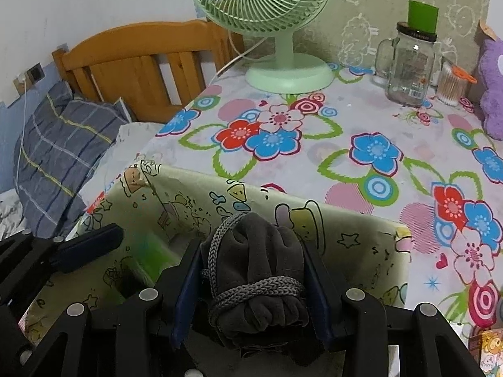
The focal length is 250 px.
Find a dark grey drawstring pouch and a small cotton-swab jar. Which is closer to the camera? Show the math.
Dark grey drawstring pouch: pixel (252, 259), depth ≈ 9.8 cm
Small cotton-swab jar: pixel (453, 79), depth ≈ 32.4 cm
Compare the depths: 9.8 < 32.4
Closer to the camera: dark grey drawstring pouch
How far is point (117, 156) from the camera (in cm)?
48.6
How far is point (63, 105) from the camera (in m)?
0.807
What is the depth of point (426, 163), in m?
0.274
